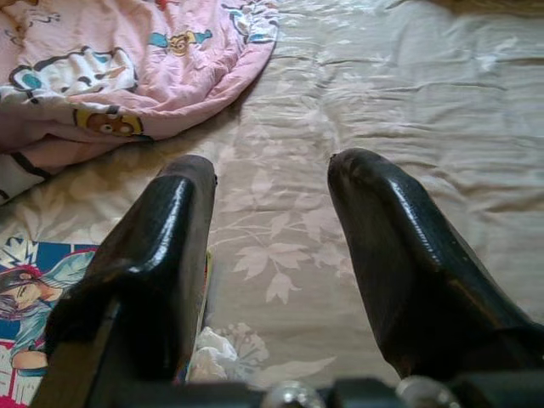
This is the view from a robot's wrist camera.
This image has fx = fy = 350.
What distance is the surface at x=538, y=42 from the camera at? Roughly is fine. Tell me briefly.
From where the picture was taken, the surface at x=538, y=42 is about 0.61 m away.
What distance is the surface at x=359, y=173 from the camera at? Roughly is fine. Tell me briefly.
From where the picture was taken, the surface at x=359, y=173 is about 0.08 m away.
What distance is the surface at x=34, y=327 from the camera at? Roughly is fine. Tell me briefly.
From where the picture was taken, the surface at x=34, y=327 is about 0.29 m away.
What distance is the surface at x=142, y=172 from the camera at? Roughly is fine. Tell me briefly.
From where the picture was taken, the surface at x=142, y=172 is about 0.42 m away.
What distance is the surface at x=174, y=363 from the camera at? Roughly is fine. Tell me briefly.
From where the picture was taken, the surface at x=174, y=363 is about 0.08 m away.
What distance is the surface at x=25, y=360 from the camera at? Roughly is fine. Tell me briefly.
From where the picture was taken, the surface at x=25, y=360 is about 0.28 m away.
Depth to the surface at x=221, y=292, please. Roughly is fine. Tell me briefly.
The depth of the surface at x=221, y=292 is 0.32 m.
